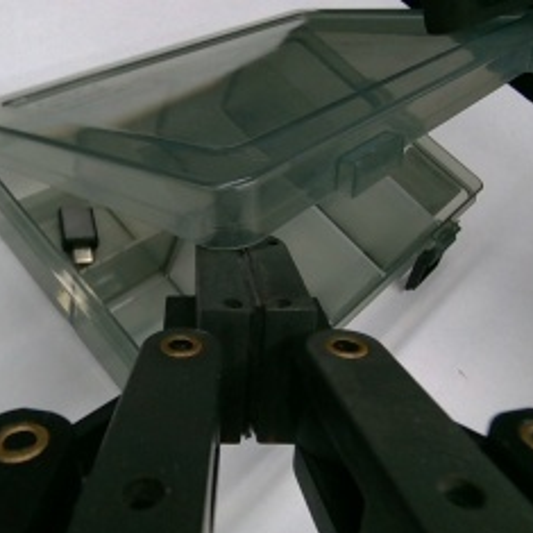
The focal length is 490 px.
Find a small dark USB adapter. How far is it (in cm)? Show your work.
Pixel: (75, 216)
Edge pixels: (61, 238), (97, 234)
Size in the image = sqrt((97 - 61)^2 + (238 - 234)^2) = 36 px
Actual size: about 1.4 cm
Distance = focal length * actual size / size in the image = 490 * 1.4 / 36 = 19.1 cm
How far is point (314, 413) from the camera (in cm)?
7.4
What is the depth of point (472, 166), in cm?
32.5
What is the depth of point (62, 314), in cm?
18.7
